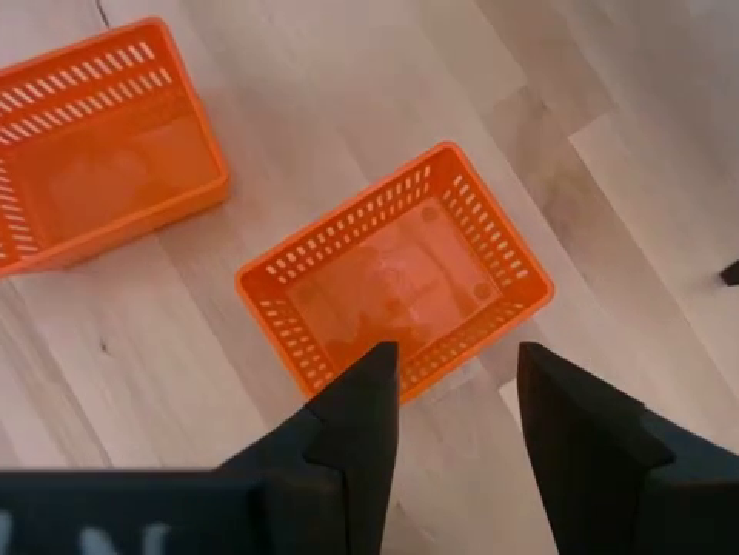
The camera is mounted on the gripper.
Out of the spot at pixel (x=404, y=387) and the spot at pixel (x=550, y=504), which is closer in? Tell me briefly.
The spot at pixel (x=550, y=504).
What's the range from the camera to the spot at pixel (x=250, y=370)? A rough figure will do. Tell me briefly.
Maybe 34 cm.
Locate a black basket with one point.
I'd need a view that shows the black basket, and this one doesn't.
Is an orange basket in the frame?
yes
